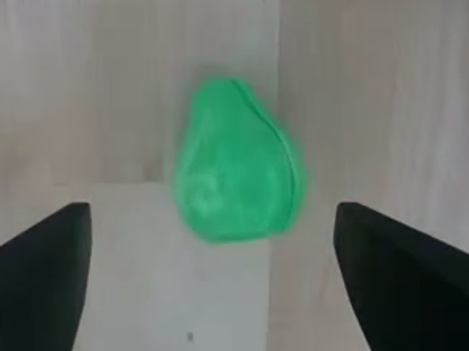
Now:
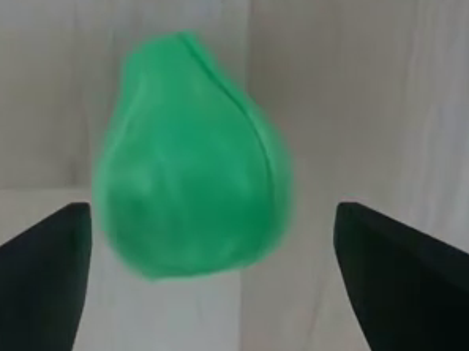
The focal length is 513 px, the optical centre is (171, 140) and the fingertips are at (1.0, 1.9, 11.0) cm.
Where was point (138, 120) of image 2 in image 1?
[206, 140]
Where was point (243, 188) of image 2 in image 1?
[276, 187]
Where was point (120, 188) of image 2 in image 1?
[194, 186]
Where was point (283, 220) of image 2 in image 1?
[301, 208]
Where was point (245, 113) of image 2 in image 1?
[277, 134]
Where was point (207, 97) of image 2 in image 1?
[251, 123]
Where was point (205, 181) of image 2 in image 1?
[251, 182]
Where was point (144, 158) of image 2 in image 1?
[211, 166]
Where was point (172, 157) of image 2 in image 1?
[230, 165]
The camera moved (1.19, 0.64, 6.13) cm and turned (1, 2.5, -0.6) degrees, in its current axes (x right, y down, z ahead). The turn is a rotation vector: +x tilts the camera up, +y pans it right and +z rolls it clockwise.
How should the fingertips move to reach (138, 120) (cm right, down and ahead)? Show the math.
Same point in image 1: (206, 140)
Lens distortion: small
Corrected for the turn = (206, 140) rotated by (-1, -2.5, 0.6) degrees = (184, 149)
Disparity in x = 184 - 138 = 46 px
Pixels from centre = 184 - 171 = 13 px
Depth = (focal length * move right - pixels from centre * move ahead) / disparity = (513 * 1.19 - 13 * 6.13) / 46 = (610.47 - 79.69) / 46 = 530.78 / 46 = 11.5 cm
Right of the camera = (x - centre x) * depth / focal length = (138 - 171) * 11.5 / 513 = -0.7 cm
Down from the camera = (y - centre y) * depth / focal length = (120 - 140) * 11.5 / 513 = -0.4 cm
Offset = (right, down, depth) - fingertips = (-0.7, -0.4, 11.5) - (1.0, 1.9, 11.0) = (-1.7, -2.3, 0.5) cm
Between the fingers? no
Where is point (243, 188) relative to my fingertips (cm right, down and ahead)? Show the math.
Same point in image 1: (276, 187)
Lens distortion: small
Corrected for the turn = (276, 187) rotated by (-1, -2.5, 0.6) degrees = (252, 197)
Disparity in x = 252 - 243 = 9 px, too small to triangulate
Depth ≈ 11.1 cm
Right of the camera = (x - centre x) * depth / focal length = (243 - 171) * 11.1 / 513 = 1.6 cm
Down from the camera = (y - centre y) * depth / focal length = (188 - 140) * 11.1 / 513 = 1.0 cm
Offset = (right, down, depth) - fingertips = (1.6, 1.0, 11.1) - (1.0, 1.9, 11.0) = (0.6, -0.9, 0.1) cm
Between the fingers? yes
